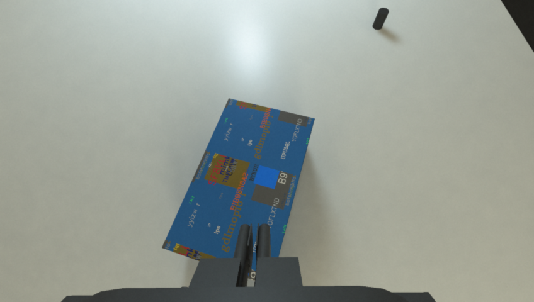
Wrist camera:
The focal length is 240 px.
Determine, in the wrist camera frame, whether the TCP must shift up or down to point straight at the spot at pixel [251, 1].
up
Determine, in the wrist camera frame, whether the TCP must shift up or down to point straight at the cap at [380, 18].
up
Determine, in the wrist camera frame, whether the TCP must shift up or down to point straight at the spot at pixel [396, 59].
up
Quick one: is the cap at [380, 18] leftward of the tool tip? Yes or no?
no
